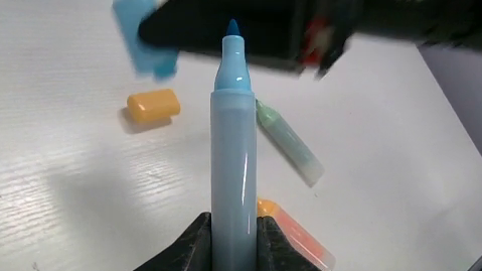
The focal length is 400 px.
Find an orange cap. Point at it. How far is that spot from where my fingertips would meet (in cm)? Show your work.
Where the fingertips would meet: pixel (236, 222), depth ≈ 14.9 cm
Orange cap: pixel (154, 105), depth ≈ 30.9 cm
Ahead = object depth − fingertip depth = 30.9 − 14.9 = 16.0 cm
Right of the fingertips ≈ -7.1 cm
Down from the fingertips ≈ -7.4 cm
Straight-line distance = √(ahead² + right² + down²) = √(16.0² + (-7.1)² + (-7.4)²) = 19.0 cm
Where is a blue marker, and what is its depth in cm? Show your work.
Position in the image: (232, 259)
Opposite edges: (211, 184), (255, 183)
Size in pixels = √((255 − 211)² + (184 − 183)²) = 44 px
Real size ≈ 1.4 cm
Depth = focal length × real size ÷ size in pixels = 400 × 1.4 ÷ 44 = 12.7 cm
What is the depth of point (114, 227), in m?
0.271
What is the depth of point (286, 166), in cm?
38.8
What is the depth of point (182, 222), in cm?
30.2
